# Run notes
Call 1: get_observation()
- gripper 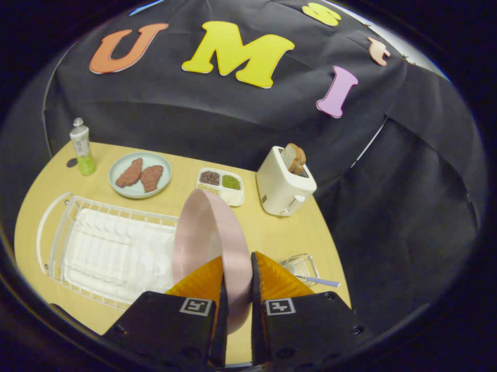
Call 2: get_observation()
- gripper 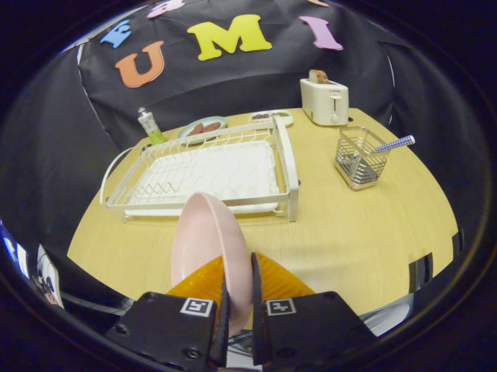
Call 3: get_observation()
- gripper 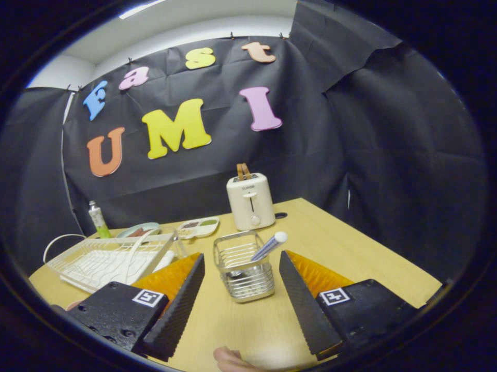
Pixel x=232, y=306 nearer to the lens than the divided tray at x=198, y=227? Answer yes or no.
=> yes
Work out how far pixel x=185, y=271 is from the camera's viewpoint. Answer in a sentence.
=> It's 10.4 cm away.
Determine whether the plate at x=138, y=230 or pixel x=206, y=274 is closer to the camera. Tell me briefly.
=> Closer: pixel x=206, y=274
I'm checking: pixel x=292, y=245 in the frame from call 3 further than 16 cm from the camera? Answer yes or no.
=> yes
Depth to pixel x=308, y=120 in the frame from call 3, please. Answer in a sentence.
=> The depth is 76.5 cm.
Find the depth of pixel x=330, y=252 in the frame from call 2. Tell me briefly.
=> 20.0 cm or so.
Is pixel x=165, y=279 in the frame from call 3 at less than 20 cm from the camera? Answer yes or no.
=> yes
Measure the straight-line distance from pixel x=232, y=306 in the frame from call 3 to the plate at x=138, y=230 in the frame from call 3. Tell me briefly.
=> About 61.3 cm, straight-line.
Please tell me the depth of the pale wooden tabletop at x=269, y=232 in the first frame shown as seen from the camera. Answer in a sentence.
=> It's roughly 48.2 cm from the lens.
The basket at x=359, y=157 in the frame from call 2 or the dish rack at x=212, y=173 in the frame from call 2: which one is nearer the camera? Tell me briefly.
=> Going with the basket.
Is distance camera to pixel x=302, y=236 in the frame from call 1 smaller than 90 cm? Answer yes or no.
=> yes
